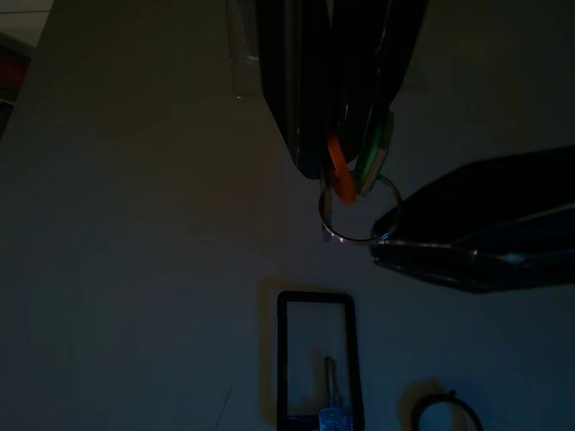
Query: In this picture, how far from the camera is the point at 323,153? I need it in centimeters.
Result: From where the picture was taken, the point at 323,153 is about 8.9 centimeters away.
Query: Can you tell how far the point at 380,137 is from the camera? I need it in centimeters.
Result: Seen from the camera, the point at 380,137 lies at a depth of 8.3 centimeters.
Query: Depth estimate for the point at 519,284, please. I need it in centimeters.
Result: The depth of the point at 519,284 is 8.8 centimeters.
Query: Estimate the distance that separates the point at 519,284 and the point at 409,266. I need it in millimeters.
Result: The straight-line distance between the point at 519,284 and the point at 409,266 is 26 millimeters.
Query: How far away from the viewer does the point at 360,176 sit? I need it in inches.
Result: From where the picture was taken, the point at 360,176 is about 4.1 inches away.
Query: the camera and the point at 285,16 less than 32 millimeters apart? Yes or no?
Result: No.
